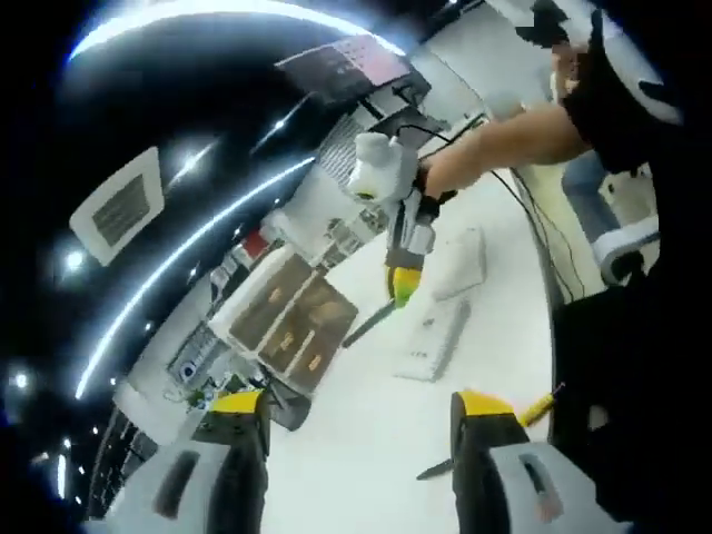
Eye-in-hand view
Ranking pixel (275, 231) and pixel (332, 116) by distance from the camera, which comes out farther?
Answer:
pixel (275, 231)
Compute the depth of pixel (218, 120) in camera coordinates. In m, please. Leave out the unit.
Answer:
1.86
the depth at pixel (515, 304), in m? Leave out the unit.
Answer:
0.21
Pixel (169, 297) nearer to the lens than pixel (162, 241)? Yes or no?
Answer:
no
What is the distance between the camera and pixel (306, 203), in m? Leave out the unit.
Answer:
5.69
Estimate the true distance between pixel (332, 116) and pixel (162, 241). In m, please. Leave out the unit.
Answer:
3.97
